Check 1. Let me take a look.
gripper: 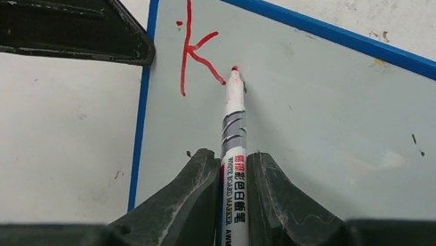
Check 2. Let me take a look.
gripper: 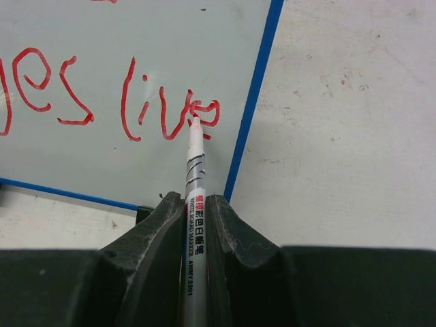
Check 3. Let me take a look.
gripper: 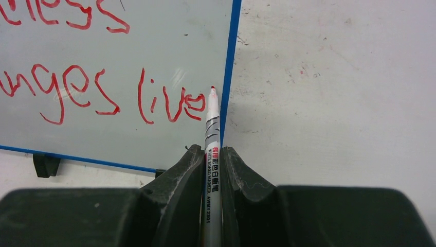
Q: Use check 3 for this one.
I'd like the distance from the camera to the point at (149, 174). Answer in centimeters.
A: ~28.2 cm.
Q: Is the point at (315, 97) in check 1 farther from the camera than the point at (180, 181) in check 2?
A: No.
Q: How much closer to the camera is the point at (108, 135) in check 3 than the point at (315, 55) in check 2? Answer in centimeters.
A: 9.0 cm.
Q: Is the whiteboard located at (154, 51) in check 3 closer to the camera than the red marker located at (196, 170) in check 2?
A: No.
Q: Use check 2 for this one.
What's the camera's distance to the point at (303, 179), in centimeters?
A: ~29.2 cm.
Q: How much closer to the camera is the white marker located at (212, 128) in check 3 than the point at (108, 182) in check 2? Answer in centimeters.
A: 7.9 cm.
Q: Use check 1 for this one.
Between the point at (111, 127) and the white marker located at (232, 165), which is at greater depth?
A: The point at (111, 127).
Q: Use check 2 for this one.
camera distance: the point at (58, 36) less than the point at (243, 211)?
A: Yes.
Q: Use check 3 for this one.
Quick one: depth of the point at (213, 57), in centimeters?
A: ~18.0 cm.
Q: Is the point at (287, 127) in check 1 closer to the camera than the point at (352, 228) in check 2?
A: Yes.
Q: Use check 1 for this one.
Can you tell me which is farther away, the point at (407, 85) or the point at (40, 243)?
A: The point at (407, 85).
